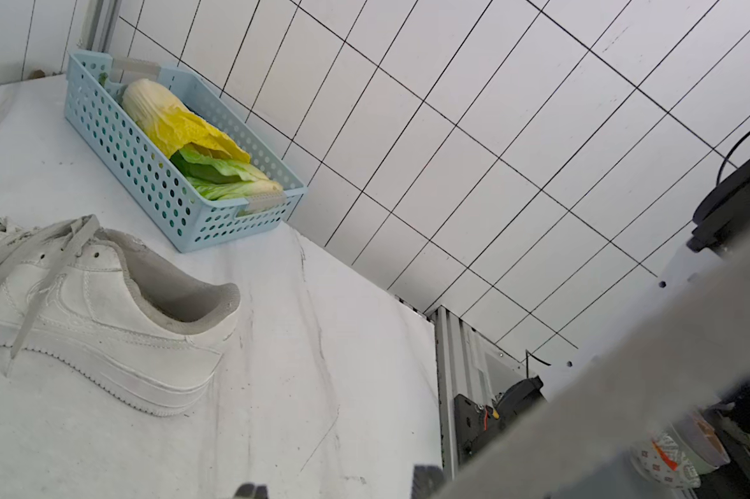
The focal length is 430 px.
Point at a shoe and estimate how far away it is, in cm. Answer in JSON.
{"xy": [67, 290], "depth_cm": 29.8}
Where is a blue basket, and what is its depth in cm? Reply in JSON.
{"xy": [199, 224], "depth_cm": 47.7}
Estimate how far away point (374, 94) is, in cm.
62.6
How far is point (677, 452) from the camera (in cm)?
71.6
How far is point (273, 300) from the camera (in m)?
0.54
